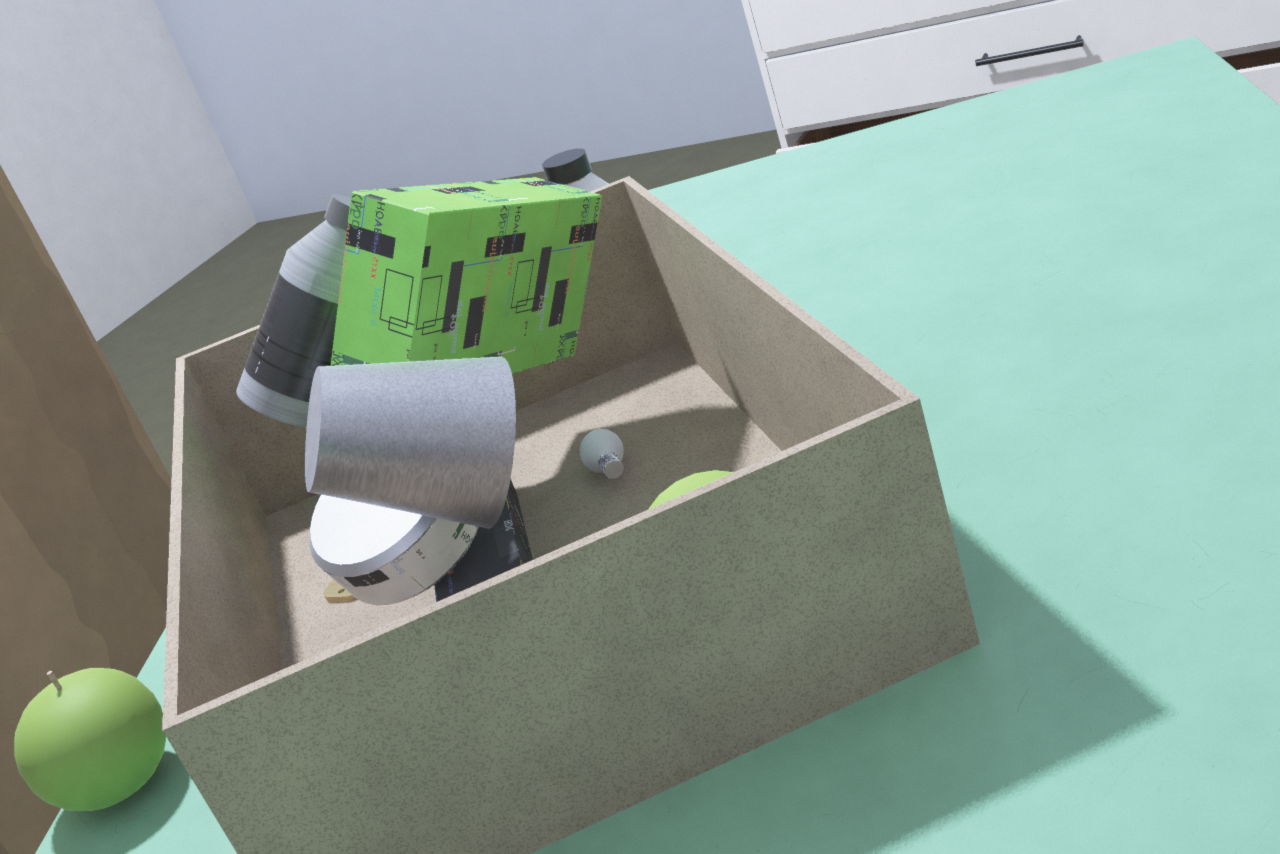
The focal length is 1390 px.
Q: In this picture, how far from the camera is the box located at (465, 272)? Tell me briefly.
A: Close to 0.698 m.
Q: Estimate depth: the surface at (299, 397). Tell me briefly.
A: About 0.770 m from the camera.
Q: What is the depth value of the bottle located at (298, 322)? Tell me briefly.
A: 0.758 m.
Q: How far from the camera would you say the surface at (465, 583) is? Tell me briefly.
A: Somewhere near 0.660 m.
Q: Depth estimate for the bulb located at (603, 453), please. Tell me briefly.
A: That's 0.784 m.
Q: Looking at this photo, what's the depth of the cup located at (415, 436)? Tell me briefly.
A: Maybe 0.590 m.
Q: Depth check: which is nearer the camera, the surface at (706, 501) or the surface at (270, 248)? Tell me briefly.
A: The closer one is the surface at (706, 501).
